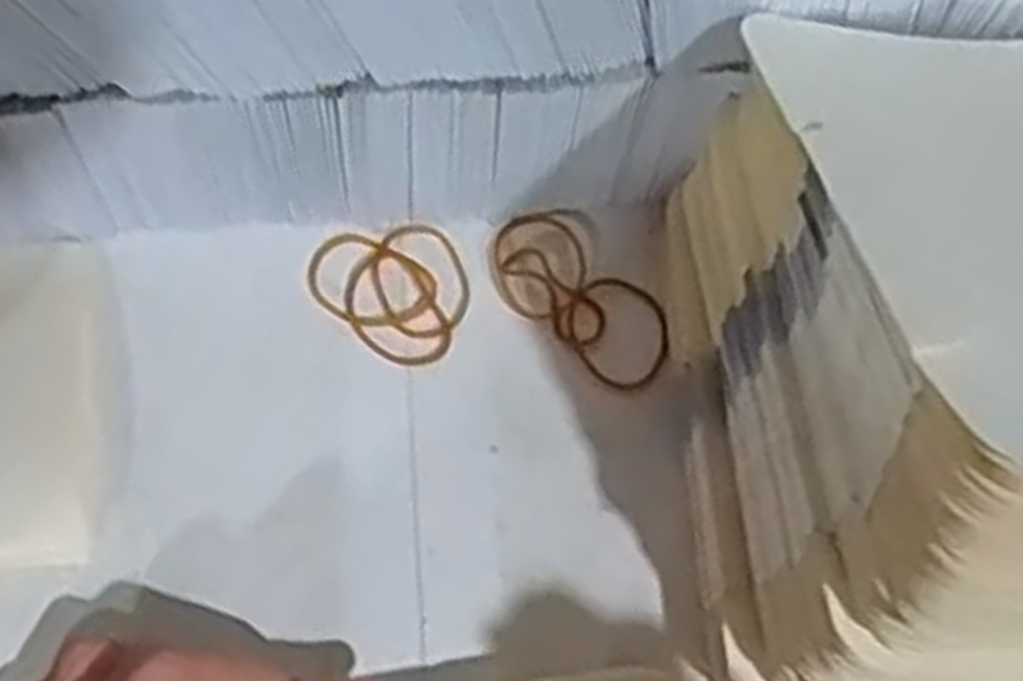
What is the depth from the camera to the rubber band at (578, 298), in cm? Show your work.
Edge pixels: (506, 221), (655, 382)
True size across the line of sight: about 7.1 cm
Size in the image = sqrt((655 - 506)^2 + (382 - 221)^2) = 219 px
Focal length: about 1300 px
Distance = focal length * true size / size in the image = 1300 * 7.1 / 219 = 42.1 cm
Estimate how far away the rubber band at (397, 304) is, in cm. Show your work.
Edge pixels: (305, 287), (471, 287)
True size across the line of sight: about 5.4 cm
Size in the image = 471 - 305 = 166 px
Distance = focal length * true size / size in the image = 1300 * 5.4 / 166 = 42.3 cm
